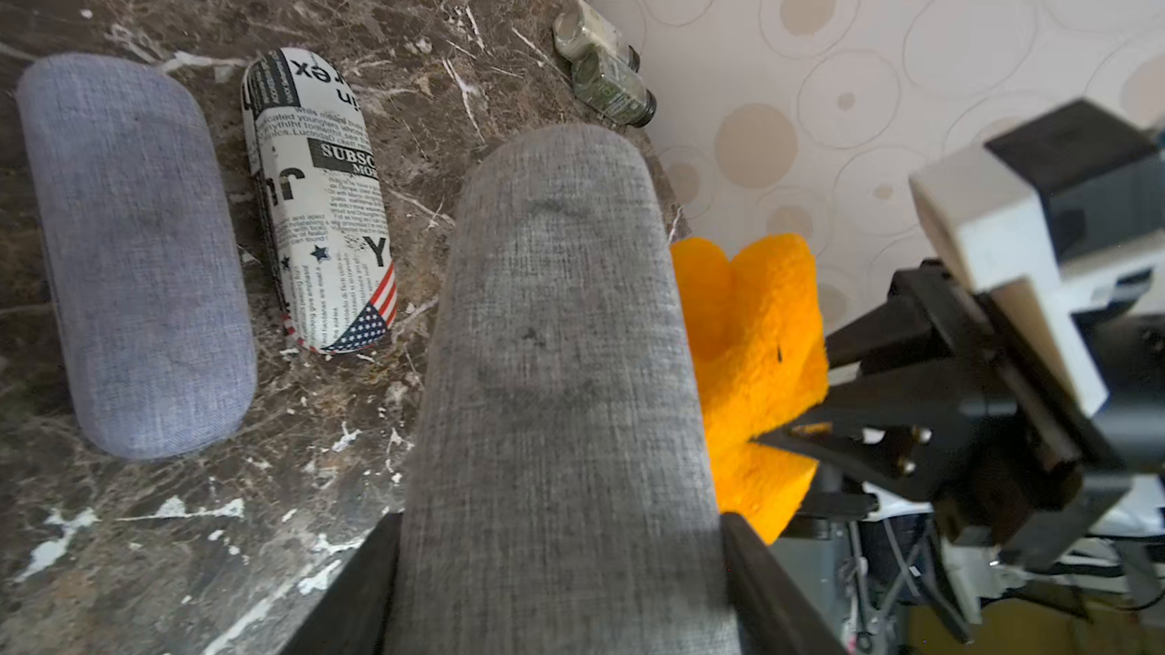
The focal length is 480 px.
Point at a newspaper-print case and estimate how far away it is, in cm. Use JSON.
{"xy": [318, 207], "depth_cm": 24.2}
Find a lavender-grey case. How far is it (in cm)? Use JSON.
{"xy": [135, 251], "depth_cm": 18.5}
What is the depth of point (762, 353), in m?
0.175
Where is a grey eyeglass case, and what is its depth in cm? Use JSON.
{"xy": [560, 325], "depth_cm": 10.1}
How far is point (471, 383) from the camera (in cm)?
9.5
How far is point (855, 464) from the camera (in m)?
0.203
